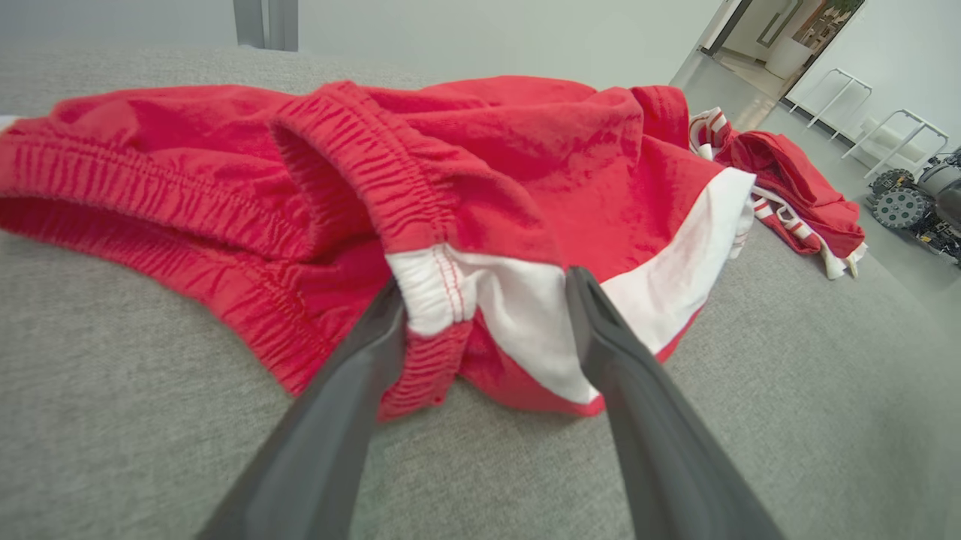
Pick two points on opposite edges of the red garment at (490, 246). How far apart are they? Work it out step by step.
True size ≈ 24.8 cm
Edge pixels: (96, 255), (731, 241)
Size in the image = sqrt((731 - 96)^2 + (255 - 241)^2) = 635 px
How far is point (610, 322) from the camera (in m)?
0.085
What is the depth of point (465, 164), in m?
0.096
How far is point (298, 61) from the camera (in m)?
0.252
